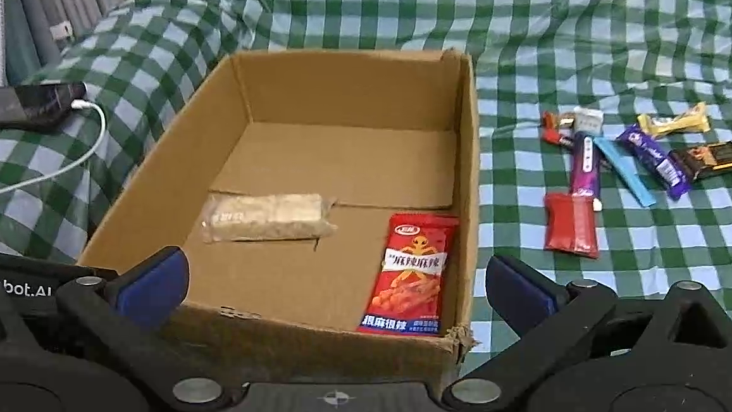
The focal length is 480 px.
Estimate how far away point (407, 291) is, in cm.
35.6
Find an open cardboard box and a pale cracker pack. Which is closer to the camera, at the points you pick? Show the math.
Open cardboard box: at (469, 174), depth: about 33.9 cm
Pale cracker pack: at (267, 217), depth: about 42.4 cm
Depths: 33.9 < 42.4
Closer: open cardboard box
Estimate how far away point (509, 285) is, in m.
0.115
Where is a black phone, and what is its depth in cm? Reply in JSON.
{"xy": [26, 106], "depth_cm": 42.9}
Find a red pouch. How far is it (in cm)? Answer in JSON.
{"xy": [570, 225], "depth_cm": 41.5}
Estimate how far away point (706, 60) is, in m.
0.570
